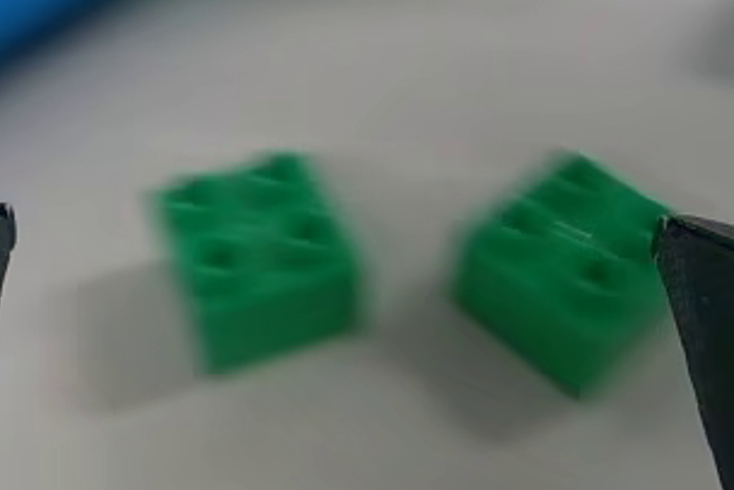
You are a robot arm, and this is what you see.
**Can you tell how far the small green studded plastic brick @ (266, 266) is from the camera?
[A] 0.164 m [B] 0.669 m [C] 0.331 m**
[A] 0.164 m

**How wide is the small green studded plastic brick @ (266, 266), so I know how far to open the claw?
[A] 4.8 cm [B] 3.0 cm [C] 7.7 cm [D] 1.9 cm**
[B] 3.0 cm

